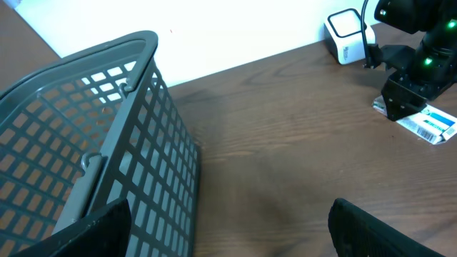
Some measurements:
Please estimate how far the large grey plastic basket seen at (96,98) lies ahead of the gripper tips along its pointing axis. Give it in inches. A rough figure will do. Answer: 14
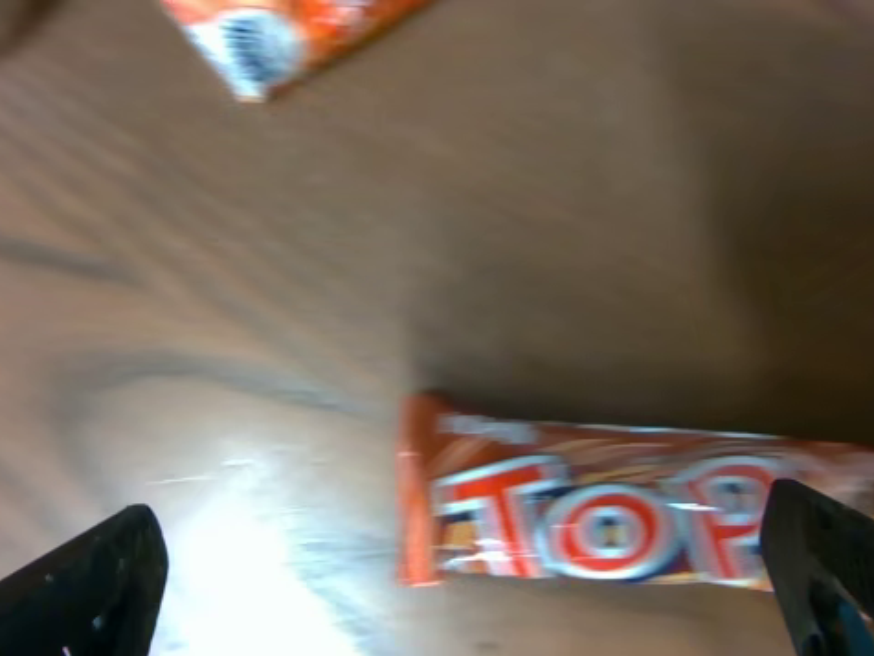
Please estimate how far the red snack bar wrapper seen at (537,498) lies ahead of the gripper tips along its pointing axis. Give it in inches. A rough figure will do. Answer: 2
